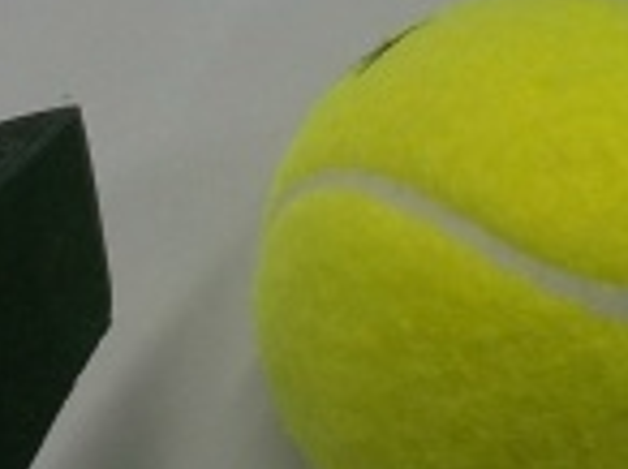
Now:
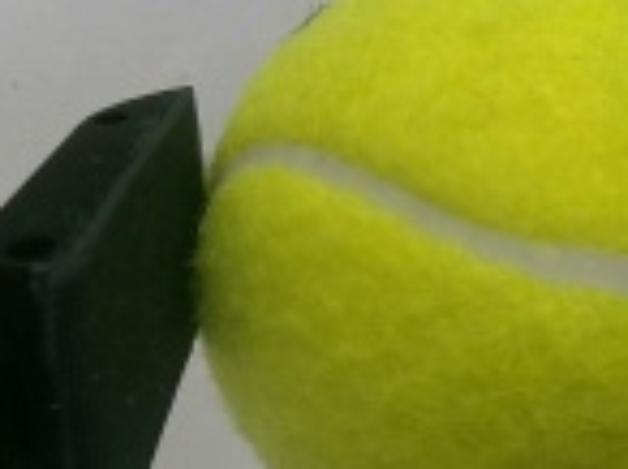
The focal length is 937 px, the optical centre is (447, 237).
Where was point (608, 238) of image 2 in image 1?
moved
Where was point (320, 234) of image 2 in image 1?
moved
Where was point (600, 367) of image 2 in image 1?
moved
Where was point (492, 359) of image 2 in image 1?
moved
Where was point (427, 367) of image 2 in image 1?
moved
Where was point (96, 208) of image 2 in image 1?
on the gripper
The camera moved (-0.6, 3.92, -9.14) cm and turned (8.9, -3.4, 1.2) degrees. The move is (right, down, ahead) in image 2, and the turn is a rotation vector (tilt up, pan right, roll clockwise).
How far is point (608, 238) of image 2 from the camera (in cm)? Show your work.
In image 1: it moved, so can't triangulate
Depth ≈ 6.6 cm
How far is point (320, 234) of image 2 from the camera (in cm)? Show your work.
In image 1: it moved, so can't triangulate
Depth ≈ 6.9 cm
